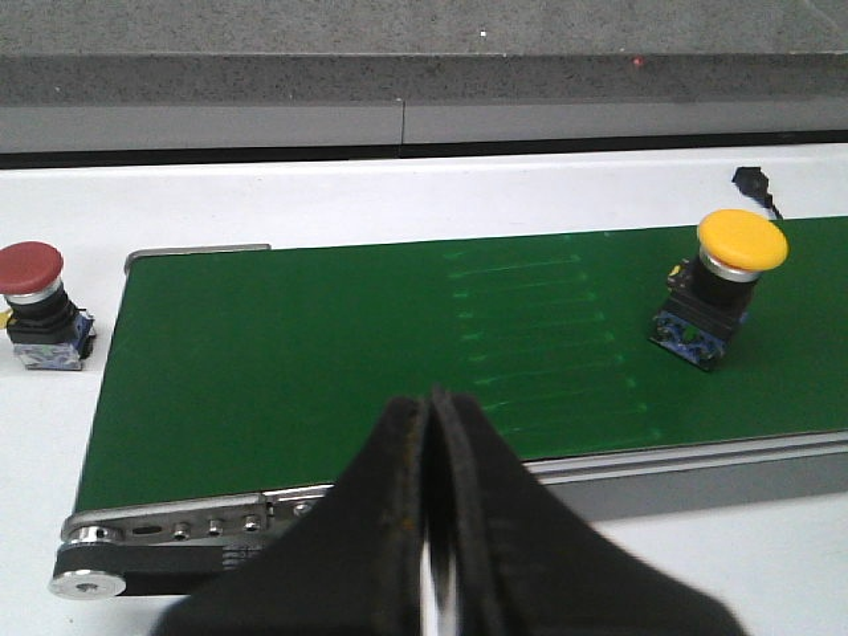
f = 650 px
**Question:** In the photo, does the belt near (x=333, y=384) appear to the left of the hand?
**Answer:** Yes

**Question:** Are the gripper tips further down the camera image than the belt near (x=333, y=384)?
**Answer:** Yes.

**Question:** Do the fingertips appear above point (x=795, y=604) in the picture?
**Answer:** Yes.

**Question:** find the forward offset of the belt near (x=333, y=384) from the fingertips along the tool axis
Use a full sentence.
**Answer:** For the fingertips to be even with the belt near (x=333, y=384), the arm must advance 184 mm.

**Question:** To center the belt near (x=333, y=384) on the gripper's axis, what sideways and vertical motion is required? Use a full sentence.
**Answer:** Aligning the claw with the belt near (x=333, y=384) in the gripper frame takes 42 mm left and 82 mm down.

